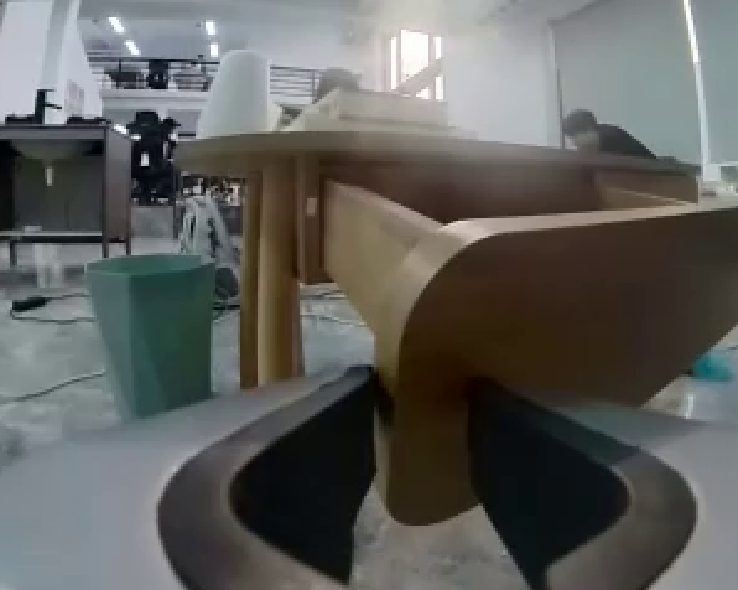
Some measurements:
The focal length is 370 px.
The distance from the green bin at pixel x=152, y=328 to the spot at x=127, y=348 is 0.05 m.
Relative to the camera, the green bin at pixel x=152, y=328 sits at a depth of 0.58 m.
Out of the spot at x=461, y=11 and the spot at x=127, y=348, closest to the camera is the spot at x=127, y=348.
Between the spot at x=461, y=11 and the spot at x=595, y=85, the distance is 2.14 m.
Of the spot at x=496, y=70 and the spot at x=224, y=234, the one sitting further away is the spot at x=496, y=70.
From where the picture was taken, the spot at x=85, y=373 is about 0.83 m away.
